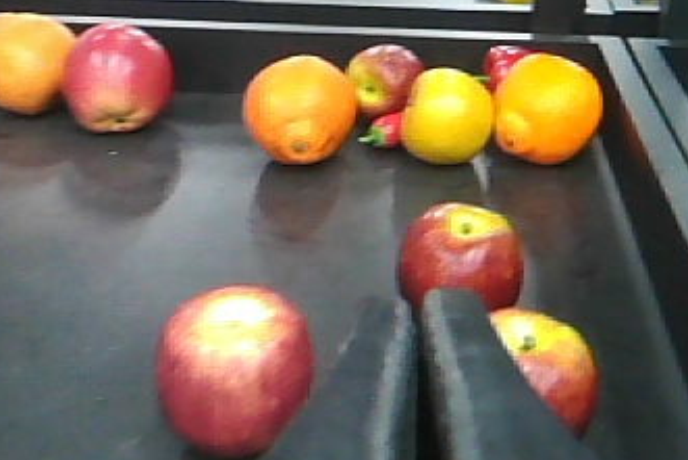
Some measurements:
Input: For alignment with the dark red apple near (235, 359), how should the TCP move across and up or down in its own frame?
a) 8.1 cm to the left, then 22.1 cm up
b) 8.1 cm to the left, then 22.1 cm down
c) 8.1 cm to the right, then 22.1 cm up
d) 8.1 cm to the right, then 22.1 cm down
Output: b
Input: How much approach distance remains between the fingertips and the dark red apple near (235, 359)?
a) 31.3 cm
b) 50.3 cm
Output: a
